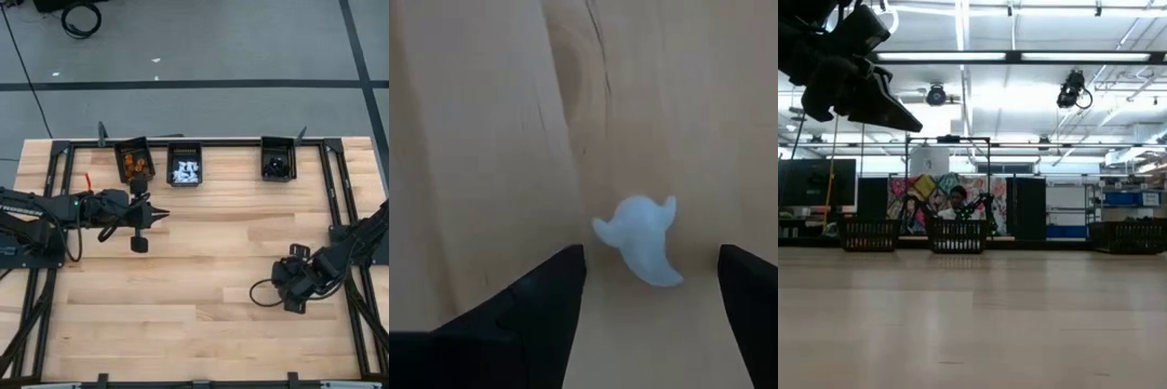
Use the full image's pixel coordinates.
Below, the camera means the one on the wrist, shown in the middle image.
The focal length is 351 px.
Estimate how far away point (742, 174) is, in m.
0.10
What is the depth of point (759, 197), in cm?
10.2
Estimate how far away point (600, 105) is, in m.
0.10
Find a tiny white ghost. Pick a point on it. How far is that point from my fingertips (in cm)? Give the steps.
Where the fingertips would meet: pixel (653, 254), depth ~ 10.9 cm
Tiny white ghost: pixel (640, 238), depth ~ 10.1 cm
Ahead = object depth - fingertip depth = 10.1 - 10.9 = -0.8 cm
Right of the fingertips ~ -0.4 cm
Down from the fingertips ~ -0.6 cm
Total distance = sqrt(ahead**2 + right**2 + down**2) = sqrt((-0.8)**2 + (-0.4)**2 + (-0.6)**2) = 1.1 cm
